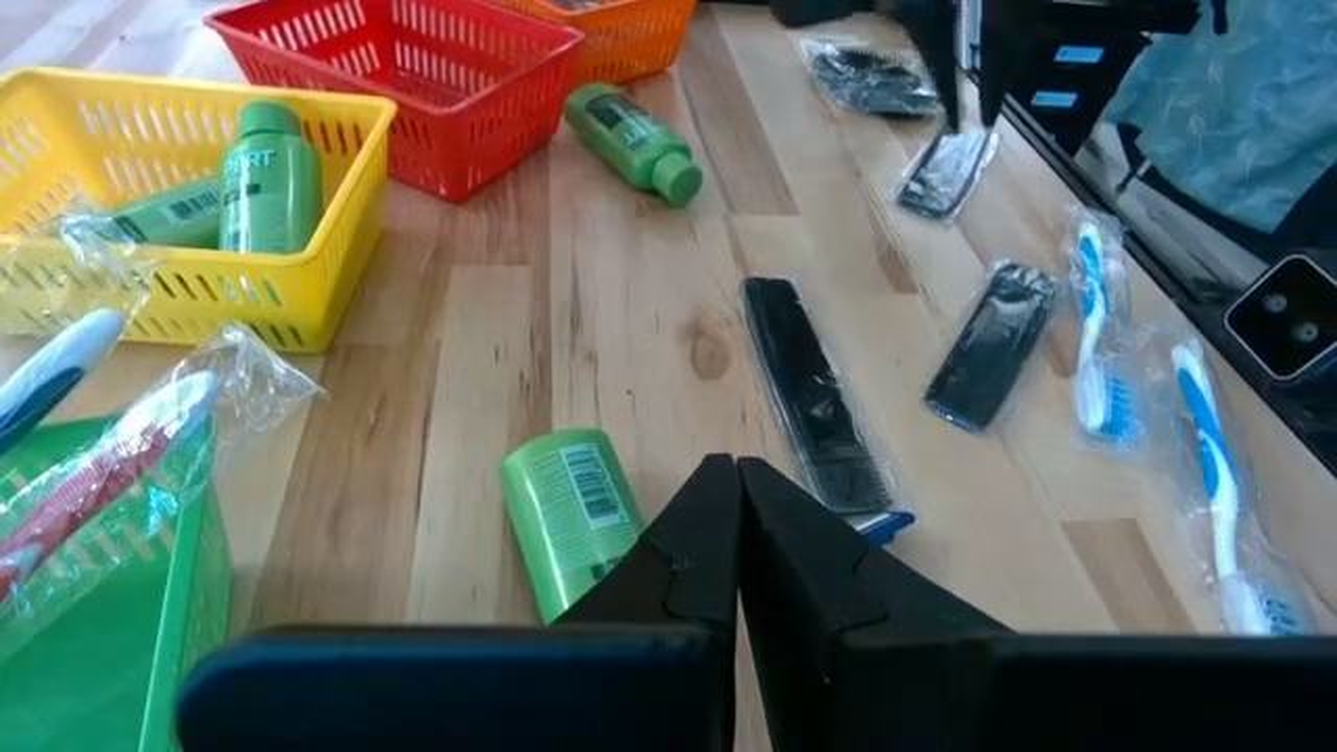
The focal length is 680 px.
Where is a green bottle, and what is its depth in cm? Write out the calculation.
Location: (648, 153)
Opposite edges: (614, 167), (653, 118)
Size in pixels = √((653 − 614)² + (167 − 118)²) = 63 px
Real size ≈ 3.4 cm
Distance from the camera = focal length × real size ÷ size in pixels = 680 × 3.4 ÷ 63 = 36.7 cm
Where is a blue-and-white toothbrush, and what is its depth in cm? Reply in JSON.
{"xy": [1264, 613], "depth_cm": 21.2}
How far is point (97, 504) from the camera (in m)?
0.152
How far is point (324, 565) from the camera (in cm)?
20.6
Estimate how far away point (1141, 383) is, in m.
0.294
